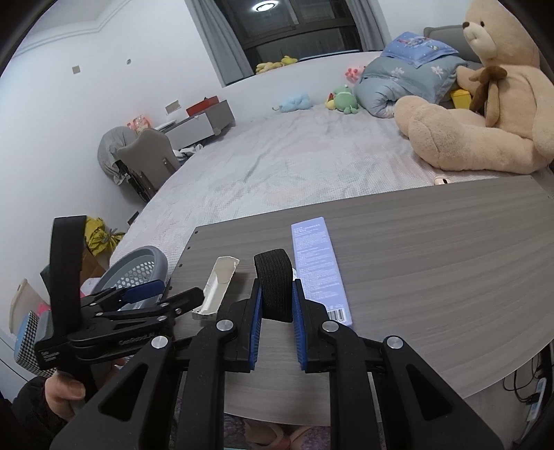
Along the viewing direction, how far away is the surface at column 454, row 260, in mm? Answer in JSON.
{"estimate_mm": 184}
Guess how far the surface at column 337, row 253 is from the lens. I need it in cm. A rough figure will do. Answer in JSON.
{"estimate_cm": 26}
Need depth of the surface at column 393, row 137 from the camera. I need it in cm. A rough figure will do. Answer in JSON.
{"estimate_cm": 68}
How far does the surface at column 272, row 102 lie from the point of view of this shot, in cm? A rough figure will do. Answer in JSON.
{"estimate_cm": 151}
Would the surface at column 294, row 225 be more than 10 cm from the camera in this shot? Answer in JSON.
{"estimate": true}
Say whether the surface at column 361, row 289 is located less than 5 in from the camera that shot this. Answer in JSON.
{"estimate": false}
